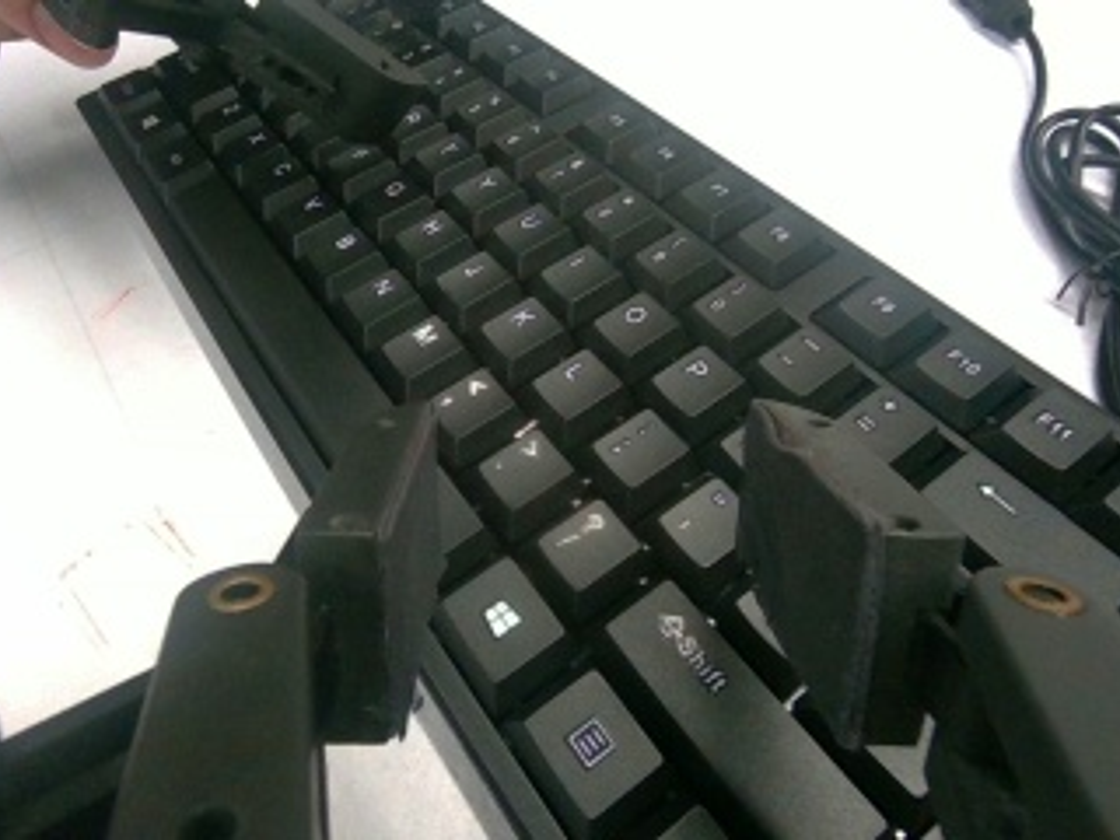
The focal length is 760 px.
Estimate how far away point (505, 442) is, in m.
0.15
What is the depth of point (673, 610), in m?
0.12
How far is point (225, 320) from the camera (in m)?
0.18
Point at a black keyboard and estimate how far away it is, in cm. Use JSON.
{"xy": [526, 267], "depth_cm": 17.2}
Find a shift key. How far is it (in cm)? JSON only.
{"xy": [743, 747], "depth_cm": 11.0}
